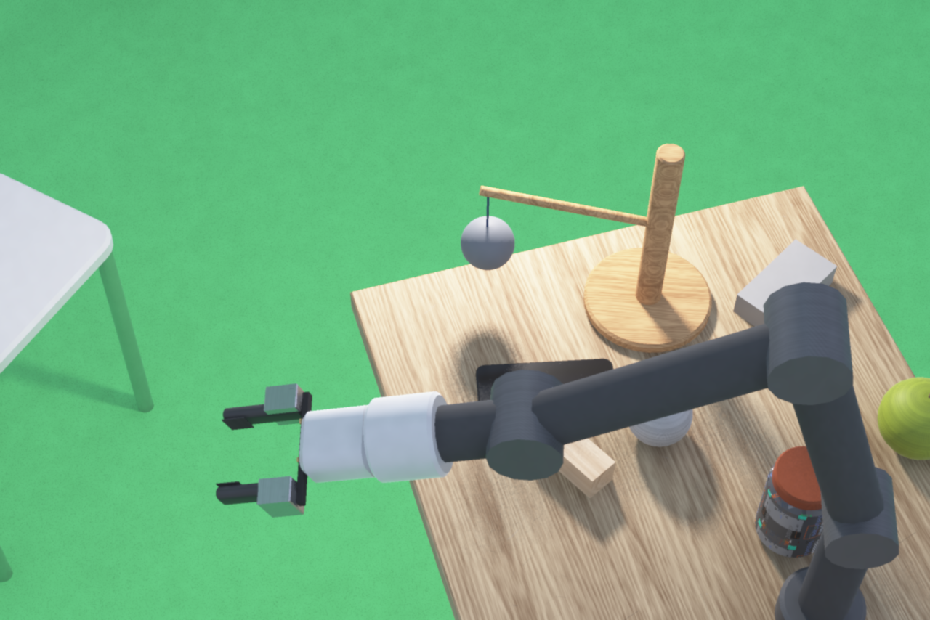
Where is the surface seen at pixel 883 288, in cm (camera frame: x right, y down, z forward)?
(77.9, -4.0, 292.5)

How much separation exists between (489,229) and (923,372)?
1.446 m

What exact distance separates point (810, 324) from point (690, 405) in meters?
0.116

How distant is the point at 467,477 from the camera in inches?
61.96

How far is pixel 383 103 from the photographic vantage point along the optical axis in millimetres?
3207

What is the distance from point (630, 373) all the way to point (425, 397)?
17.5cm

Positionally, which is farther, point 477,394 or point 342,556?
point 342,556

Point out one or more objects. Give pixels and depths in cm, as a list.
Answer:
- jar (790,506): 145.5 cm

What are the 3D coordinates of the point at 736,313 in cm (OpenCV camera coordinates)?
(29.4, 0.4, 170.1)

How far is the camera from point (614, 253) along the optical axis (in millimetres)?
1752

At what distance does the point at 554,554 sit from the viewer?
152.2cm

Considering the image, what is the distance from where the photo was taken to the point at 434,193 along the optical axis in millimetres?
3060

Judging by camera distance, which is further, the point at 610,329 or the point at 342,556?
the point at 342,556

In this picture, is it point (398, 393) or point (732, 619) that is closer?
point (732, 619)

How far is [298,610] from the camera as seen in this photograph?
99.11 inches

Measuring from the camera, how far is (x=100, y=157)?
3.111 metres

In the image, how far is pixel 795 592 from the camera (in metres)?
1.460

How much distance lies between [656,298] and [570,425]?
1.615 ft
